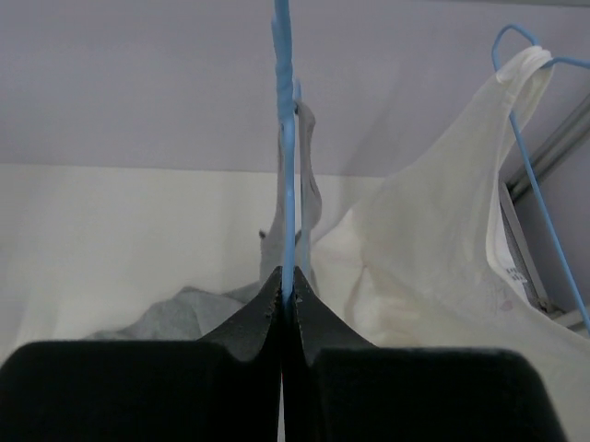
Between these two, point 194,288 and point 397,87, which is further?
point 194,288

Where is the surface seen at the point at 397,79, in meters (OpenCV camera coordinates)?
(0.140, -0.197, 0.489)

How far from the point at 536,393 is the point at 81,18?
0.533 m

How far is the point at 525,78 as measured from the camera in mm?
278

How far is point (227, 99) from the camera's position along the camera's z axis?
51.9 cm

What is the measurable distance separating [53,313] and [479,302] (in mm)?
553

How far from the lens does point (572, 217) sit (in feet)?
1.825

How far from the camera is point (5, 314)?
511 millimetres

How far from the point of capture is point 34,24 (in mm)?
422

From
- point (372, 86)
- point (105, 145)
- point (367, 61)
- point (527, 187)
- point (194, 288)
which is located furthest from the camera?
point (527, 187)

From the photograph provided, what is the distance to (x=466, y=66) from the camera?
1.543 feet

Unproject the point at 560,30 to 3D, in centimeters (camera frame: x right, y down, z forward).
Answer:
(31.8, -23.1, 42.7)

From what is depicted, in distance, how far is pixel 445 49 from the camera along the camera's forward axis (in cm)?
44.9

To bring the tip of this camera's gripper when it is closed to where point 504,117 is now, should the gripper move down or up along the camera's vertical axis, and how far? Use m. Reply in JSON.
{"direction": "up", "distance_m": 0.109}

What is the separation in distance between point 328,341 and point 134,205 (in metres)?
0.609

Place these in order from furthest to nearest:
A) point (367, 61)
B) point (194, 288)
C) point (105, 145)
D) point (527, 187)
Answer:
point (527, 187) → point (105, 145) → point (194, 288) → point (367, 61)

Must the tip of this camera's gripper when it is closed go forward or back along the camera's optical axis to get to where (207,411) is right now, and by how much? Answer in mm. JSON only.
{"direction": "back", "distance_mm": 116}

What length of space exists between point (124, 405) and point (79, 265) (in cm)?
61.6

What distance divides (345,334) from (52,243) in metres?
0.630

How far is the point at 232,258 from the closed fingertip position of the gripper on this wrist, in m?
0.437

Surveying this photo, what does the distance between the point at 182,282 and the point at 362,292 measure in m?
0.270

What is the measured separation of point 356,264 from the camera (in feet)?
1.805

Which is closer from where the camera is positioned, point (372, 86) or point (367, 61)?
point (367, 61)

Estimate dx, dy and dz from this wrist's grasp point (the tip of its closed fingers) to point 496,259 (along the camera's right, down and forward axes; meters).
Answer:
(0.185, 0.012, 0.174)

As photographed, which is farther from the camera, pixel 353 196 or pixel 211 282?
pixel 353 196

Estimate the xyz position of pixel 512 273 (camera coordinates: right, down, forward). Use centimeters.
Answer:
(19.0, 4.3, 31.4)

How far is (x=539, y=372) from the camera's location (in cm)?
27.0
